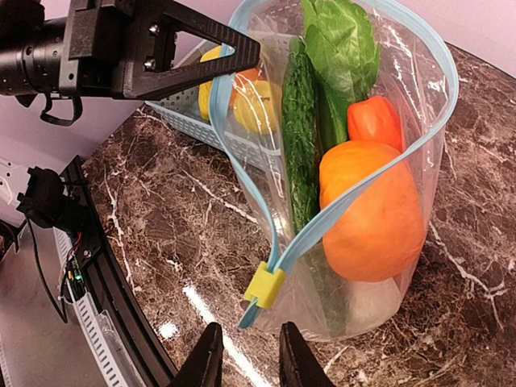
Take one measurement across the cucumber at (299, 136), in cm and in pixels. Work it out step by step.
True span ≈ 2.6 cm
Edge pixels: (282, 137), (320, 135)
Span in pixels = √((320 - 282)² + (137 - 135)²) = 38 px
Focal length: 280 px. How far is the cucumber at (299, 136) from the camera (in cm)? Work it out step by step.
Depth = focal length × true span / span in pixels = 280 × 2.6 / 38 = 19.2 cm
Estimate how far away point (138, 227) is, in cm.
41.7
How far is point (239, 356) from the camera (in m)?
0.282
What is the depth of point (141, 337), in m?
0.328
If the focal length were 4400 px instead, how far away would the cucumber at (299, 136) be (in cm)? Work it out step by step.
Depth = focal length × true span / span in pixels = 4400 × 2.6 / 38 = 301.1 cm
